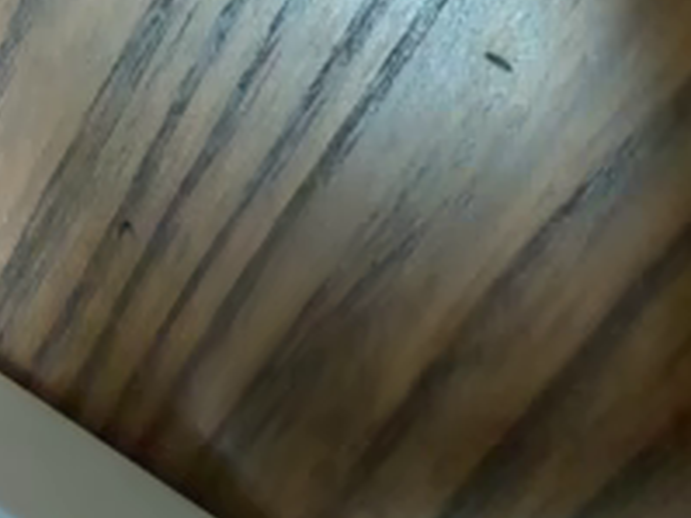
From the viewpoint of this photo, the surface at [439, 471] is 11.6 cm away.
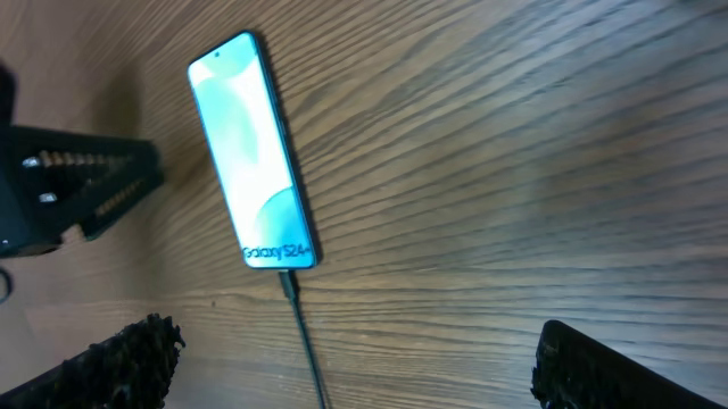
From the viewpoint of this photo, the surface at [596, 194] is 15.9 cm away.
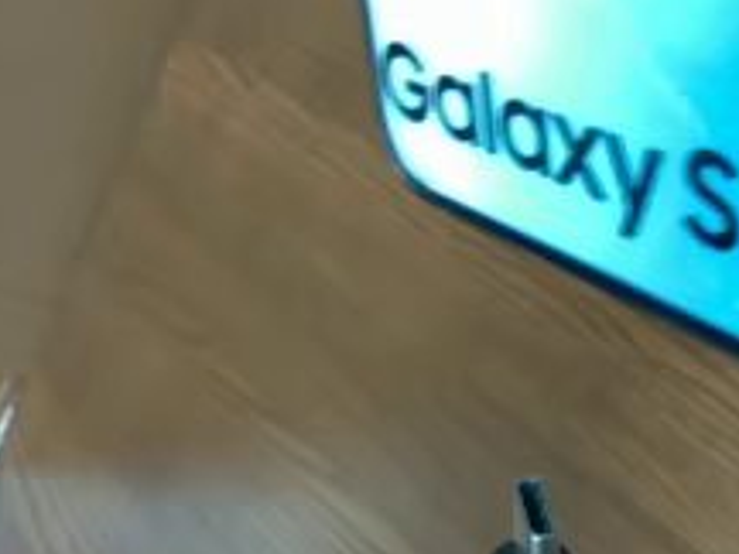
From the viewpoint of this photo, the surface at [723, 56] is 7.8 cm away.
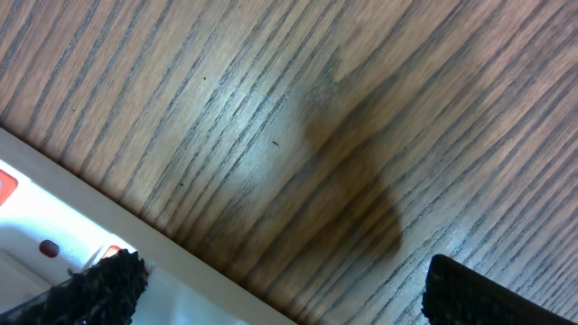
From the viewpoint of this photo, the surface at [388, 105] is 10.8 cm away.
